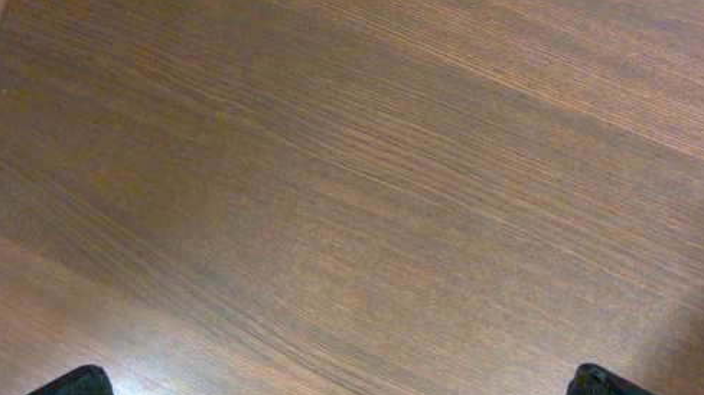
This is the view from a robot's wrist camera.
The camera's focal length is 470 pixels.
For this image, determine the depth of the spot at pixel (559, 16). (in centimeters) about 36.5 centimeters
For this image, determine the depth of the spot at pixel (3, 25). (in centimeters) about 42.2 centimeters
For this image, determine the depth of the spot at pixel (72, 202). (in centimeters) about 40.3 centimeters
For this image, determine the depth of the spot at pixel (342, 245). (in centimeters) about 37.2 centimeters
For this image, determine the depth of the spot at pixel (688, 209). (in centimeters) about 34.5 centimeters
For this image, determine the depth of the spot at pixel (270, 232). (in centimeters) about 38.0 centimeters
